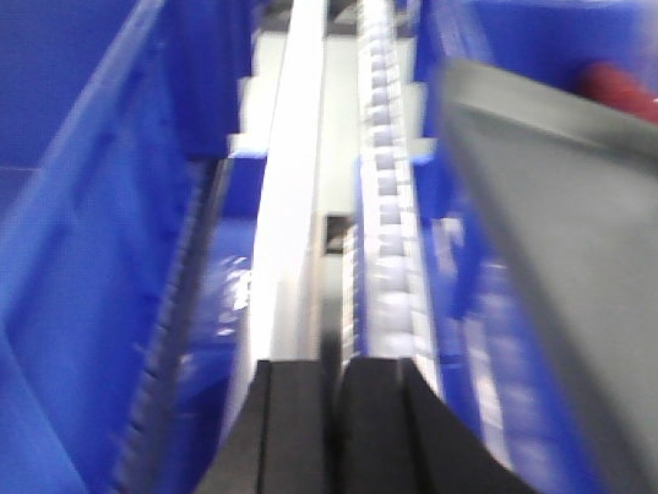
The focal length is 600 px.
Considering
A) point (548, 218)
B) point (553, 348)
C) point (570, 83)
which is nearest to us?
point (553, 348)

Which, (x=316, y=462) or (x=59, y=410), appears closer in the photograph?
(x=316, y=462)

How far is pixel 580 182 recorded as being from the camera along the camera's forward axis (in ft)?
1.096

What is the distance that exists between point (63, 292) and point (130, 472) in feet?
0.432

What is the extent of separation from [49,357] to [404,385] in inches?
7.51

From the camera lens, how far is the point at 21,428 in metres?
0.231

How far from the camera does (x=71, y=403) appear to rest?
272 millimetres

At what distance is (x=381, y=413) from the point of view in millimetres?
100

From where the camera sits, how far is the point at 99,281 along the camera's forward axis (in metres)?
0.305

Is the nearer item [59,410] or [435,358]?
[59,410]

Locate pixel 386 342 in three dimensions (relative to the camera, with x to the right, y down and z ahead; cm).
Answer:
(3.7, 6.2, 39.5)

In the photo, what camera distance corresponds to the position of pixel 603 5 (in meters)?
0.529

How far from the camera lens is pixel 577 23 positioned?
0.540m

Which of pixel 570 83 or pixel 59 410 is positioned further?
pixel 570 83

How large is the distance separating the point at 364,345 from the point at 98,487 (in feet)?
0.582

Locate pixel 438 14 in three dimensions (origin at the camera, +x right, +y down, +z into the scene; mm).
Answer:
(91, -194, 504)

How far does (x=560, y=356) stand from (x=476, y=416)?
0.508 ft

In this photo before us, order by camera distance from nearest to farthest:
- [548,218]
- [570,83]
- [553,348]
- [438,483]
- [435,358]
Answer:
[438,483]
[553,348]
[548,218]
[435,358]
[570,83]

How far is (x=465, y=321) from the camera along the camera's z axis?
1.483ft

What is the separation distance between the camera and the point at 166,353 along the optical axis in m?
0.406

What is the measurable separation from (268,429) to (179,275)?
14.68 inches

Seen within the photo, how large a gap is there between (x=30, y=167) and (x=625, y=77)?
491 mm

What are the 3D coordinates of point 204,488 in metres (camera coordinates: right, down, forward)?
(-0.017, 0.032, 0.081)
